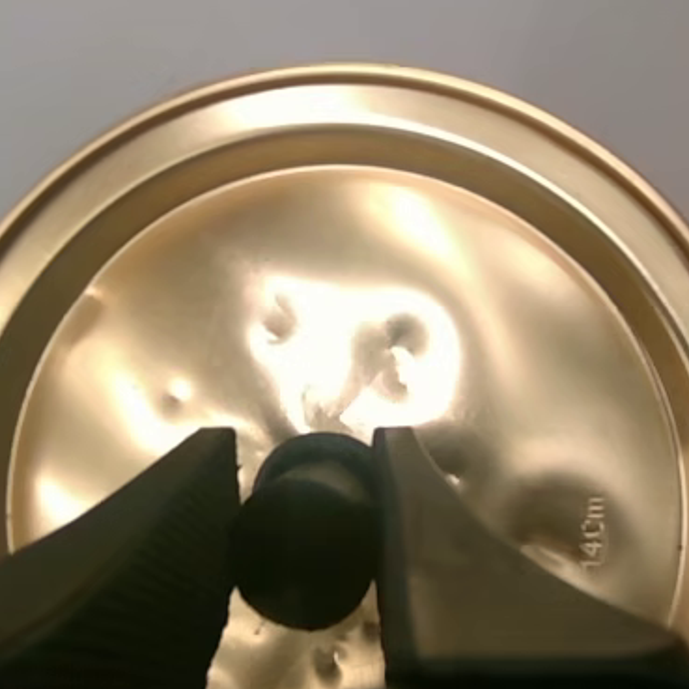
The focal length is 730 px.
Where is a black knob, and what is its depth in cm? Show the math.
Position in the image: (305, 523)
Opposite edges: (304, 435), (304, 628)
Size in pixels = 628 − 435 = 193 px
Real size ≈ 3.0 cm
Distance = focal length × real size / size in pixels = 730 × 3.0 / 193 = 11.3 cm
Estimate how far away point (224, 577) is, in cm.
10.7
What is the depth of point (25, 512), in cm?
14.8
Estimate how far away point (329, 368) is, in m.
0.139
